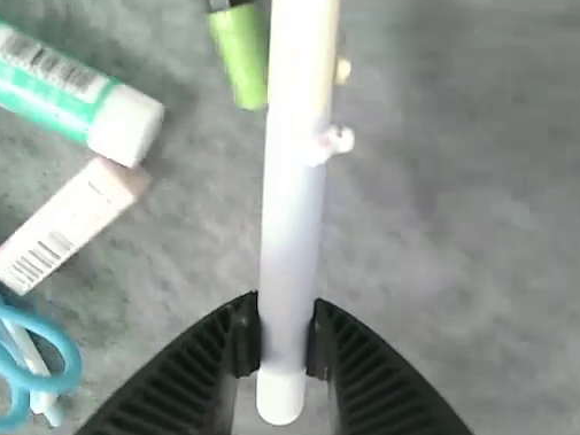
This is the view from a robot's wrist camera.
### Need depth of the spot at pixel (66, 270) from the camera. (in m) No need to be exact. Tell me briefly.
0.19 meters from the camera.

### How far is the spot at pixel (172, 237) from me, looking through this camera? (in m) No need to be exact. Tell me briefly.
The spot at pixel (172, 237) sits about 0.18 meters away.

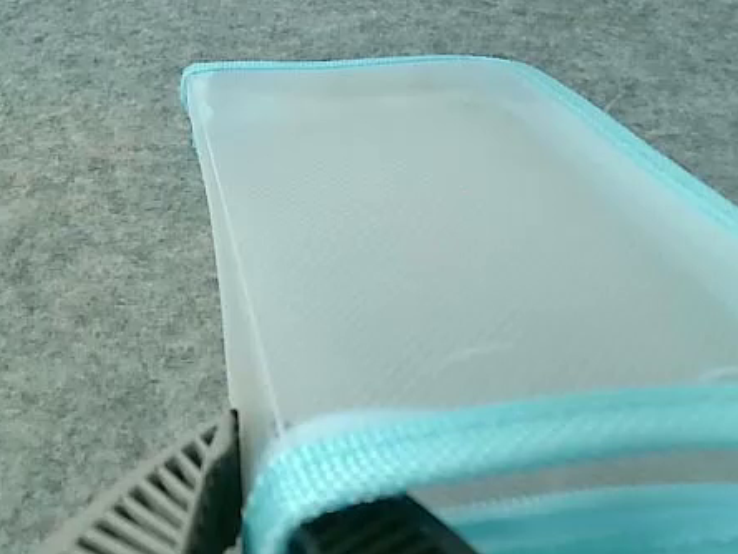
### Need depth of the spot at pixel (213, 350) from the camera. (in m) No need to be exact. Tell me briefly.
0.23 meters from the camera.

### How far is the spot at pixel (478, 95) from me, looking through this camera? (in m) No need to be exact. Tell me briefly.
The spot at pixel (478, 95) sits about 0.29 meters away.

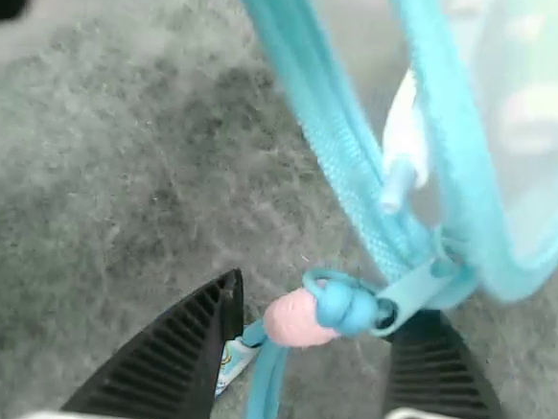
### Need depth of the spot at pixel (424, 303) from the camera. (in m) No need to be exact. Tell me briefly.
0.11 meters from the camera.

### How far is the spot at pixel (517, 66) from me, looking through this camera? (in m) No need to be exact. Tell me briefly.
The spot at pixel (517, 66) sits about 0.19 meters away.

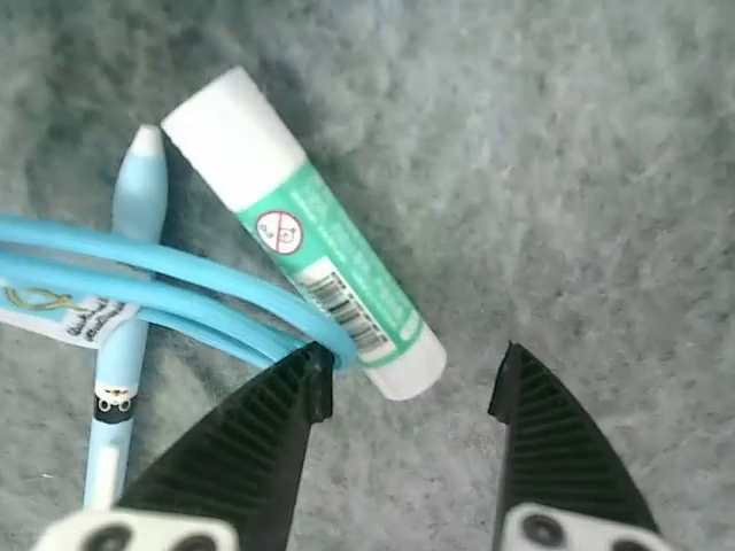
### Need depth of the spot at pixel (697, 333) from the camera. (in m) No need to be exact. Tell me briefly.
0.14 meters from the camera.

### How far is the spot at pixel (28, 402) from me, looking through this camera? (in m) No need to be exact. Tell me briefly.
The spot at pixel (28, 402) sits about 0.15 meters away.

